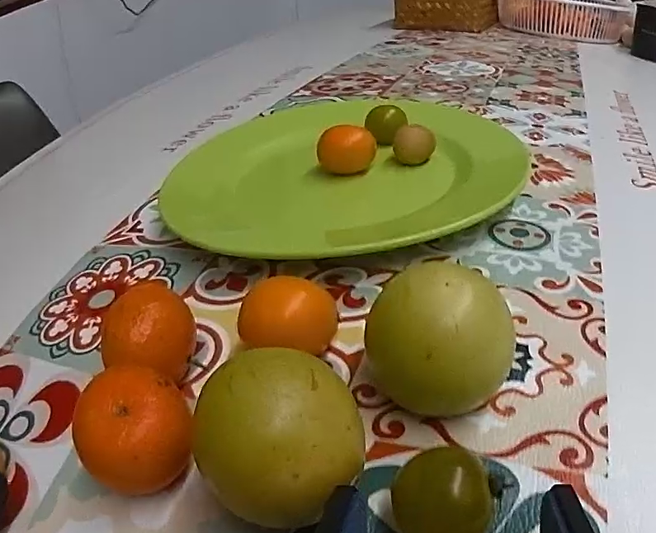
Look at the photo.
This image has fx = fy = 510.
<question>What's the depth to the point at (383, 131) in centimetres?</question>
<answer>33.2 centimetres, roughly.</answer>
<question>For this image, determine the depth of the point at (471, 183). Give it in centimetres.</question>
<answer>I'd say 26.4 centimetres.</answer>
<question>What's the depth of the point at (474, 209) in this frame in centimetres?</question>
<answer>The depth is 22.9 centimetres.</answer>
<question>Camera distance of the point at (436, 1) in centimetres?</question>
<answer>Maybe 77.9 centimetres.</answer>
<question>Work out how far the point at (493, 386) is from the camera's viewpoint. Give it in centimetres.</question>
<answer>14.5 centimetres, roughly.</answer>
